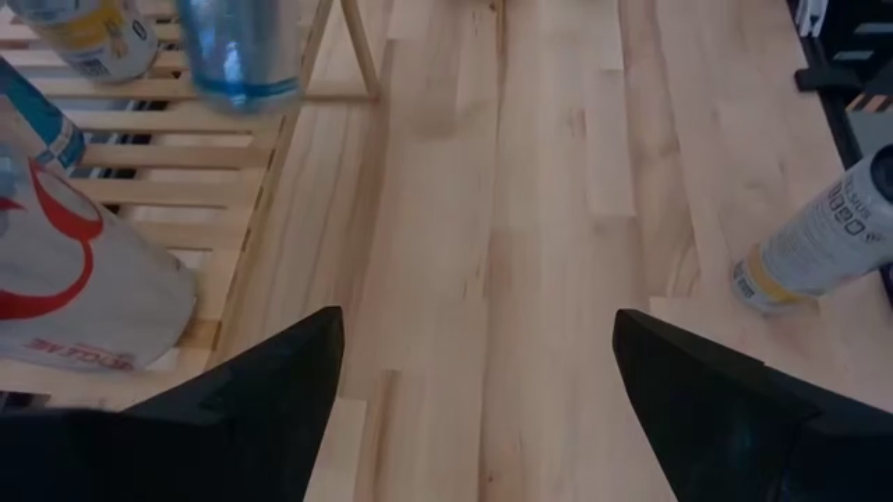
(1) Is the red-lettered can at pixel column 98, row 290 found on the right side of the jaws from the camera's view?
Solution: nope
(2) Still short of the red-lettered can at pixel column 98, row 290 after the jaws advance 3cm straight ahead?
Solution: yep
